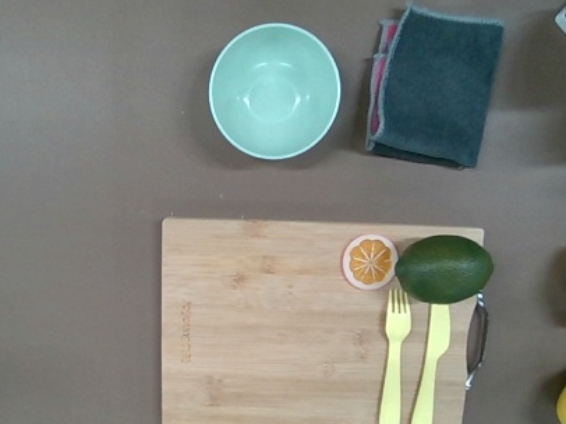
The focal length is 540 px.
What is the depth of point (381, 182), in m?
0.552
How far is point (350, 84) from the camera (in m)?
0.536
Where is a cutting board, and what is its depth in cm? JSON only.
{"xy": [275, 346], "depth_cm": 57.3}
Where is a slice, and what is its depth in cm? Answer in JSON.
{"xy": [371, 255], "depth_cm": 54.7}
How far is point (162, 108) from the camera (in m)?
0.547
